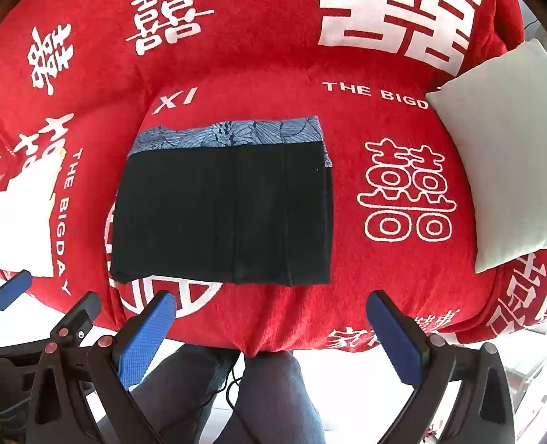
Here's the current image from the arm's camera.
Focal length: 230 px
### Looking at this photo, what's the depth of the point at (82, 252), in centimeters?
About 33.0 centimeters.

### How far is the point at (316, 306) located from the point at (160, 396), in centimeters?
About 29.1 centimeters.

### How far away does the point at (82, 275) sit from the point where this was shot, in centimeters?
About 32.3 centimeters.

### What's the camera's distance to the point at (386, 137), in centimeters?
About 33.1 centimeters.

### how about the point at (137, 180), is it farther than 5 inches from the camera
Yep.

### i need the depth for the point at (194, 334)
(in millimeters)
About 316 millimeters.

